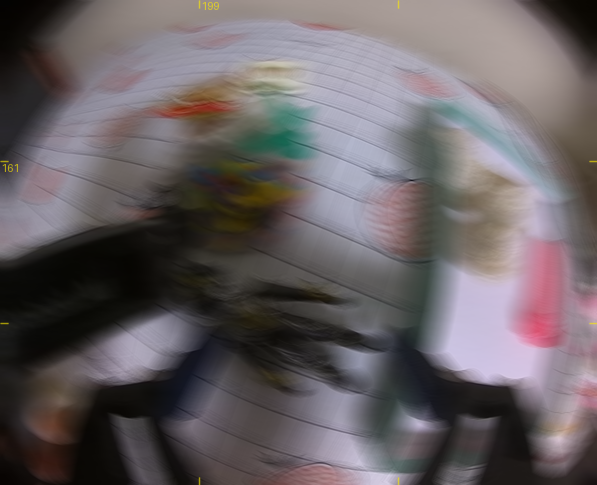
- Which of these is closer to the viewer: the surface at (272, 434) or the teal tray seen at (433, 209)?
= surface at (272, 434)
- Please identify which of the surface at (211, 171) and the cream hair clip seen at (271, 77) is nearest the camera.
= surface at (211, 171)
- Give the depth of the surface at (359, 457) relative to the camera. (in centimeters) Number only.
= 11
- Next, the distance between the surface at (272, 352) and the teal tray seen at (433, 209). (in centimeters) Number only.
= 14
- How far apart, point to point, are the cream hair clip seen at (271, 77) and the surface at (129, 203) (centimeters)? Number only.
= 16
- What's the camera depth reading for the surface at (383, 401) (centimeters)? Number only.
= 12
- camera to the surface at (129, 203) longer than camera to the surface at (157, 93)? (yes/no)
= No.
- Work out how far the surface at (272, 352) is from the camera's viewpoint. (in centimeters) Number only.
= 13
